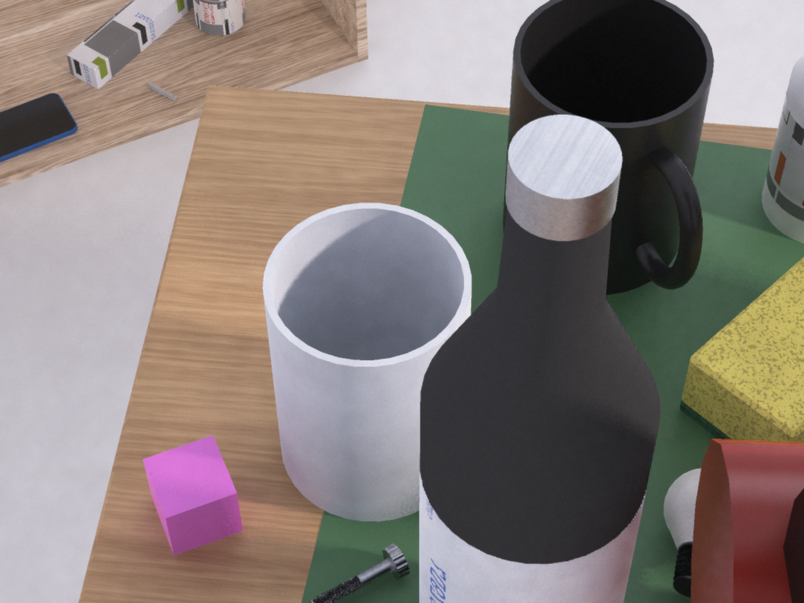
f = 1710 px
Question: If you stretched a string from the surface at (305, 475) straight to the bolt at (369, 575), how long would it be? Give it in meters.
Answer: 0.051

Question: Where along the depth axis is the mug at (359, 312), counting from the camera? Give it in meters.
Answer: 0.741

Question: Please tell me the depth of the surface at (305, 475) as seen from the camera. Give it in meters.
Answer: 0.721

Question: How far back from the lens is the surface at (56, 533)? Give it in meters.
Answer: 1.743

